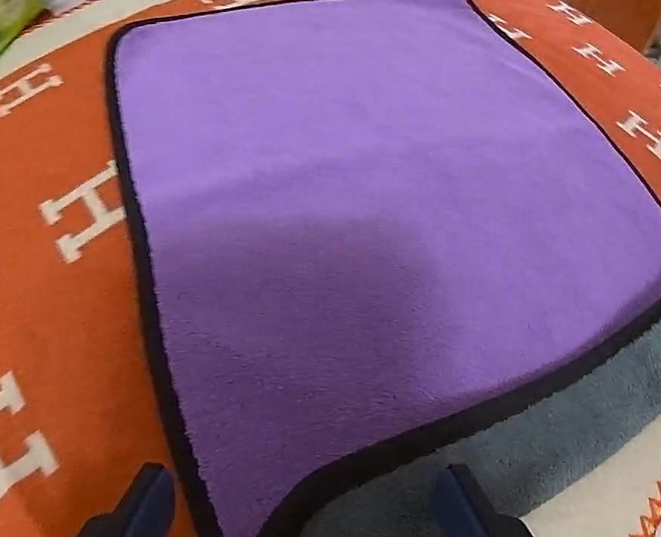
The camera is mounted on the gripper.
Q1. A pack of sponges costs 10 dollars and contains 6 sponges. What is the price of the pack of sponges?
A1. The pack of sponges costs 10 dollars.

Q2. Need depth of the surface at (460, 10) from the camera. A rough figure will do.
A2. around 34 cm

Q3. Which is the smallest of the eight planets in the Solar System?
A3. Mercury is the smallest of the eight planets.

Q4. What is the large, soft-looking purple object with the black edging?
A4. It is a cloth or towel.

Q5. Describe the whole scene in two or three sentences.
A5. A purple cloth with a black border lies spread out on an orange covering patterned with cream letter H shapes. Part of a grey fabric surface shows beyond the cloth's lower edge. Two dark gripper fingertips poke in at the bottom of the view.

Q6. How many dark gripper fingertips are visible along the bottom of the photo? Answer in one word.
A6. Two

